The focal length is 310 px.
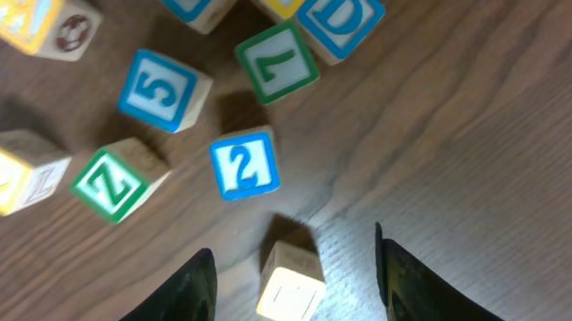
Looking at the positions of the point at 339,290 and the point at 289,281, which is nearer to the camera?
the point at 289,281

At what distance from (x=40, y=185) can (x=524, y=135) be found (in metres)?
0.28

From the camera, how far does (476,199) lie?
7.48 inches

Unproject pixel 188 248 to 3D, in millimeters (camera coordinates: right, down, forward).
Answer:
(-61, 55, 193)

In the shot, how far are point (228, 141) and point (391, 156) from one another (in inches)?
3.84

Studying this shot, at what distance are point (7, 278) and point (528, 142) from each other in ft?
1.09

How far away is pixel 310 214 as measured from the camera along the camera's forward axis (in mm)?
190

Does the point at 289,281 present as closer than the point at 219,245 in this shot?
Yes

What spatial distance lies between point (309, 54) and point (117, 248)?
0.534ft

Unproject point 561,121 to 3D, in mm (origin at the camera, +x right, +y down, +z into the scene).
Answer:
(165, -23, 182)

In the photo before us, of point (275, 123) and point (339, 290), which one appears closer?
point (275, 123)

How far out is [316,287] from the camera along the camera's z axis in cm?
16.7

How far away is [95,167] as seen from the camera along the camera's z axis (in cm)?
15.1

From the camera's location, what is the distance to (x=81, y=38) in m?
0.16

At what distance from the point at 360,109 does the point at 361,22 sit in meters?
0.05

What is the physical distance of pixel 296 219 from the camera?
0.626 feet

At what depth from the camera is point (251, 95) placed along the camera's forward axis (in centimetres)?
17.6

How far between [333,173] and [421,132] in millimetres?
58

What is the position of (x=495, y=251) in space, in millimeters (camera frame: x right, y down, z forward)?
(136, 59, 197)

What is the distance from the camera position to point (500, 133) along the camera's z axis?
0.18m

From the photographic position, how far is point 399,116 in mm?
180
